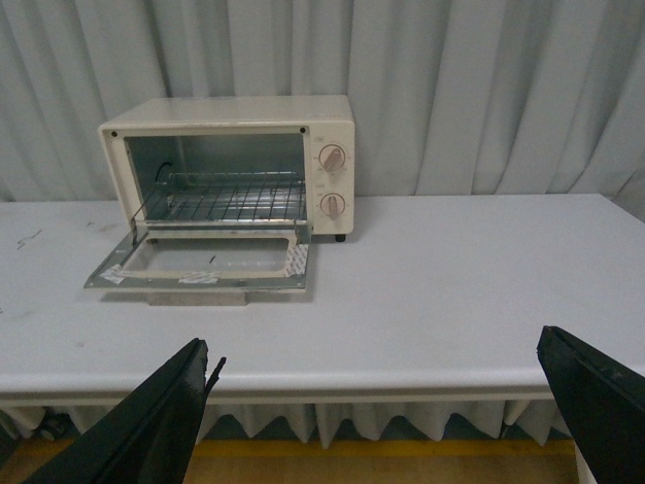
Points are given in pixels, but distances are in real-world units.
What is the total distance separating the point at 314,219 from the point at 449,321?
25.0 centimetres

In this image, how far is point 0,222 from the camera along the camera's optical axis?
787 millimetres

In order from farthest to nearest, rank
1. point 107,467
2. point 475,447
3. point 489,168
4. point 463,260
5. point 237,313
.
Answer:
point 475,447 → point 489,168 → point 463,260 → point 237,313 → point 107,467

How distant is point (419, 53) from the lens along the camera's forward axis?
27.09 inches

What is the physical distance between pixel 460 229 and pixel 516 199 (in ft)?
0.657

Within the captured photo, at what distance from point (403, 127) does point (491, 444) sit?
32.47 inches

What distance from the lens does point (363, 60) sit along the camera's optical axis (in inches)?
27.09

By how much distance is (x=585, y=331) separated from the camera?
0.487 m

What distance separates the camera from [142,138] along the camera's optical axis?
2.063 ft

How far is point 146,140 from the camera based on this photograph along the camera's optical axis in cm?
64.2

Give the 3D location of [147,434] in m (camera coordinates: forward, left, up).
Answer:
(0.072, 0.031, -0.034)

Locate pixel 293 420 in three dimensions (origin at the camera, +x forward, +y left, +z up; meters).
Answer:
(0.950, 0.069, -0.418)

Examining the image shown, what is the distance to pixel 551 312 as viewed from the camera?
1.698 feet

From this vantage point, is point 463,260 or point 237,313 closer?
point 237,313

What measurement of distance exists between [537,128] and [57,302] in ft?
2.690

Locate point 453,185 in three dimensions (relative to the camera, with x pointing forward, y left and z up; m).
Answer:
(0.787, -0.252, 0.108)

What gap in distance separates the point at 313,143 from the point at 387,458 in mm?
814

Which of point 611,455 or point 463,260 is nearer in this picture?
point 611,455

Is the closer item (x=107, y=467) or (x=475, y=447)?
(x=107, y=467)

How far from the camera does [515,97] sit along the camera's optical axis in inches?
28.97

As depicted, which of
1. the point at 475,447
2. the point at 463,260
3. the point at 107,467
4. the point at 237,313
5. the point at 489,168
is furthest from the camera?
the point at 475,447

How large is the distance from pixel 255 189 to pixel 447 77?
388 mm

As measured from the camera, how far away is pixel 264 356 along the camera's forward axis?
457 millimetres
